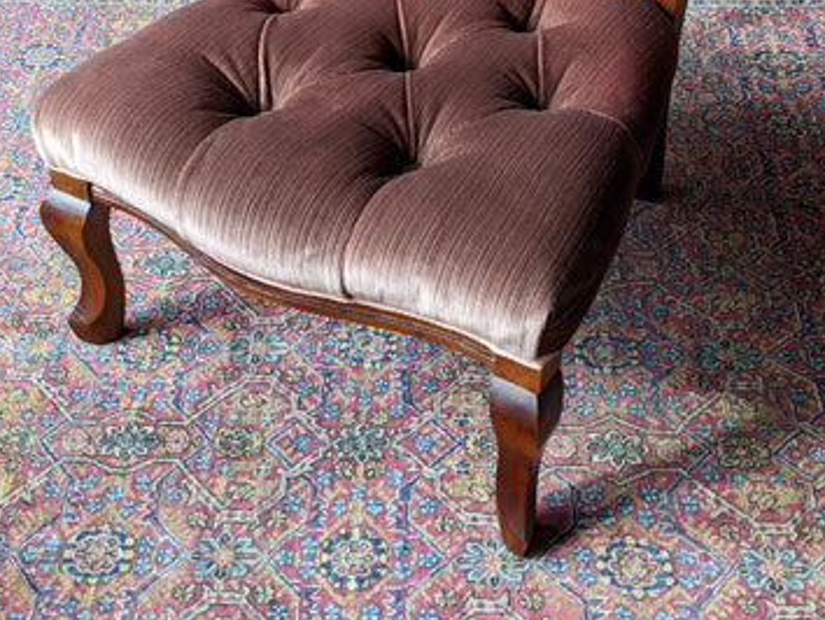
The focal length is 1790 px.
the tufted seat cushion distance from lens	1.59 meters
